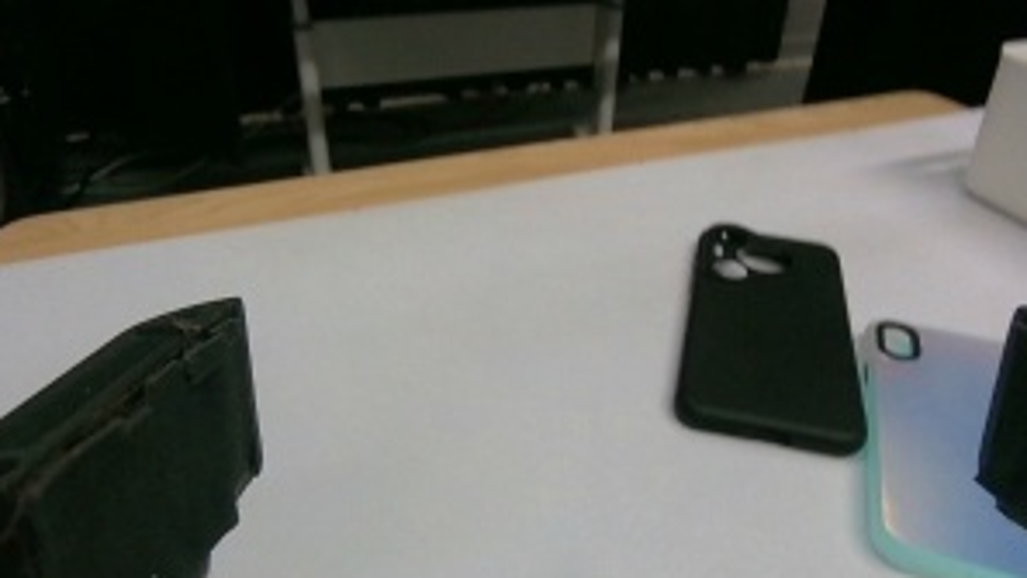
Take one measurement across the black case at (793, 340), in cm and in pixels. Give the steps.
Actual span ≈ 7.5 cm
Edges: (688, 326), (852, 349)
Span in the image = √((852 - 688)² + (349 - 326)²) = 166 px
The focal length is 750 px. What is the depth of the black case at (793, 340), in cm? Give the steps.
Depth = focal length · actual span / span in the image = 750 · 7.5 / 166 = 33.9 cm
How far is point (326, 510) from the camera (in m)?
0.263
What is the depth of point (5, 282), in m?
0.365
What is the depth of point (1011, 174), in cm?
47.0
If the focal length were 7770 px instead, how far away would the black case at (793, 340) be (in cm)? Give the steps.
Depth = focal length · actual span / span in the image = 7770 · 7.5 / 166 = 351.1 cm
